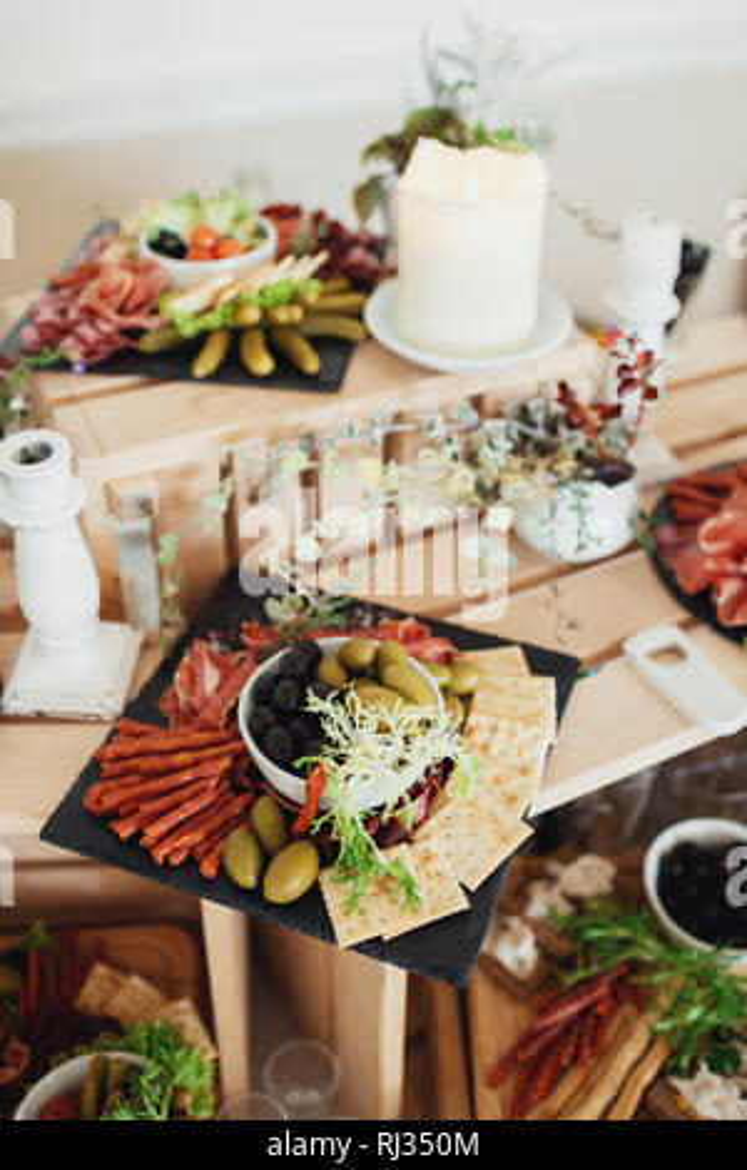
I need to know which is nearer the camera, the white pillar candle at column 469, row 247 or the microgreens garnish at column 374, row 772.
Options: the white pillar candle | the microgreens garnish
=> the microgreens garnish
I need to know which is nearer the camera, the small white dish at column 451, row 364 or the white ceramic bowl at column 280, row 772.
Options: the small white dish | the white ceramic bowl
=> the white ceramic bowl
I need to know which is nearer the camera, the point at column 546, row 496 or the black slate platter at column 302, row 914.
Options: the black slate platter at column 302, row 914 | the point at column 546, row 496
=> the black slate platter at column 302, row 914
